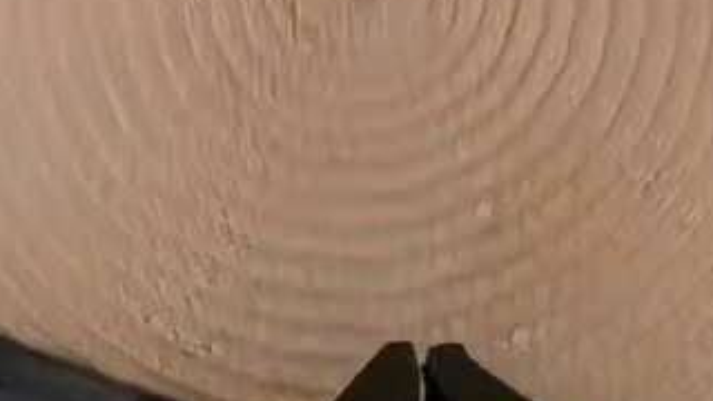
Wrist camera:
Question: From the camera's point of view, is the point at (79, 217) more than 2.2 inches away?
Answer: Yes

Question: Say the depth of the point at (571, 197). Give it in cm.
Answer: 11.6 centimeters

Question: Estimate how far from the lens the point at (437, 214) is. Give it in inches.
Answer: 4.6 inches

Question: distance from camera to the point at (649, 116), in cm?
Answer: 11.7 centimeters

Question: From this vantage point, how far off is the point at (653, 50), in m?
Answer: 0.118 meters

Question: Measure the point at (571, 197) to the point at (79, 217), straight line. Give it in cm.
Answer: 8.0 centimeters

